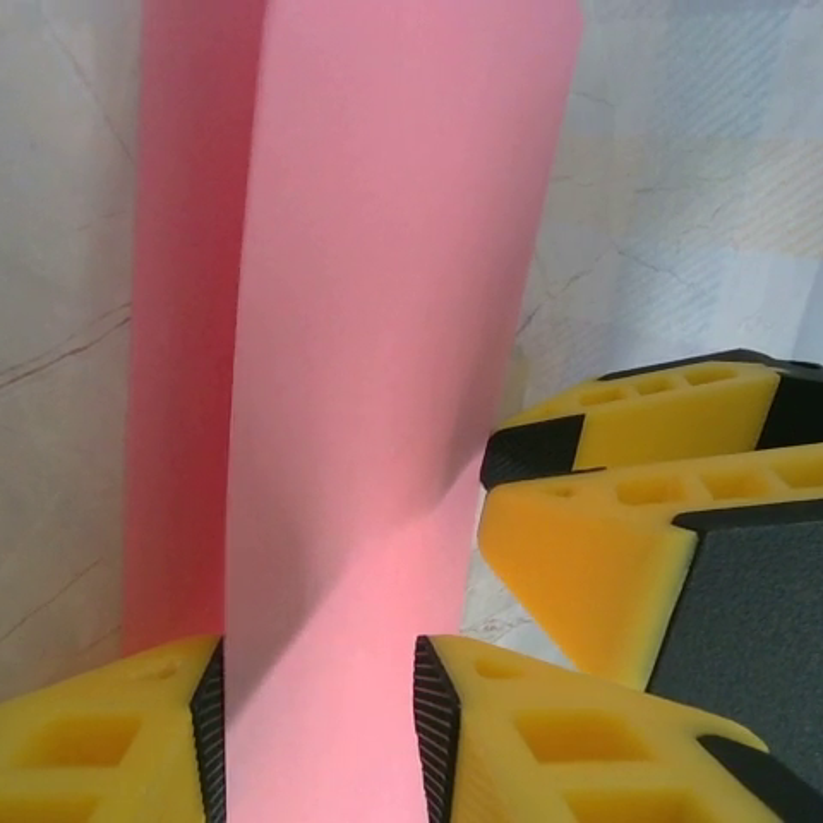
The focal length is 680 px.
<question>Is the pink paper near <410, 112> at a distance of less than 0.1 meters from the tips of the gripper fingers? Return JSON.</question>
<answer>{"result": true}</answer>
